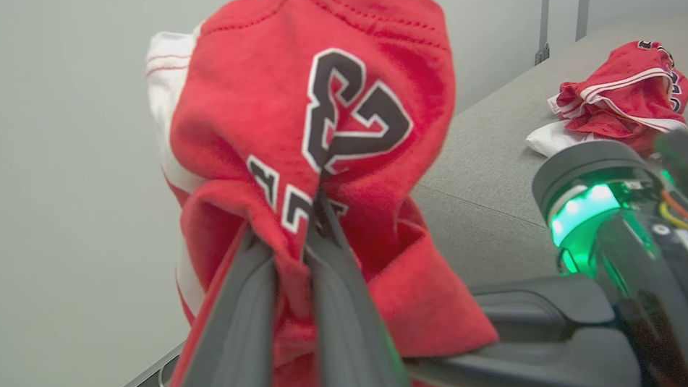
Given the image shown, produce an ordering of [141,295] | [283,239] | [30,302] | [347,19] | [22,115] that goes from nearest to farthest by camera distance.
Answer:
[283,239] < [347,19] < [22,115] < [30,302] < [141,295]

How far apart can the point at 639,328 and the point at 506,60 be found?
53.90 inches

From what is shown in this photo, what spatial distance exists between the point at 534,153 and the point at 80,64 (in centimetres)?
64.6

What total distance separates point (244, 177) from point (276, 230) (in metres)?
0.018

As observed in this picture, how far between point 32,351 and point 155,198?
11.91 inches

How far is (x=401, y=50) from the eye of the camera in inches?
3.72

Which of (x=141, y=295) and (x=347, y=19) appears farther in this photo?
(x=141, y=295)

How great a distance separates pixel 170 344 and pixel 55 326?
0.707 feet

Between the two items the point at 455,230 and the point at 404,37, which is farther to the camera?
the point at 455,230

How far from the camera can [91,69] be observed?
45.1cm

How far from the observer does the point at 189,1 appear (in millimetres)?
515

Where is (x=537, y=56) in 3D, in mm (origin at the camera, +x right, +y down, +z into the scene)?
(753, -537, 1421)

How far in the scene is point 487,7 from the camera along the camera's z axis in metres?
1.091

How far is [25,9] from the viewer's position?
1.243 ft

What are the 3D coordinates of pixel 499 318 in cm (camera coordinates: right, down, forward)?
(4.2, 3.4, 10.3)

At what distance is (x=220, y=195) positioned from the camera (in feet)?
0.274

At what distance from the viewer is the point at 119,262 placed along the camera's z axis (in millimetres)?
560

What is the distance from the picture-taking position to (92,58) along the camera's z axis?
447 millimetres

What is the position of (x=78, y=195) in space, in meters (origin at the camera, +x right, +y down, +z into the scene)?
(-0.399, 0.005, 0.487)

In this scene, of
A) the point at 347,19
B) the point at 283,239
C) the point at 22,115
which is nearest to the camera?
the point at 283,239

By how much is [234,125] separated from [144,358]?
2.438 ft

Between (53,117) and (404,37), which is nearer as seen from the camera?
(404,37)

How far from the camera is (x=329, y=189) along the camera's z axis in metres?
0.090
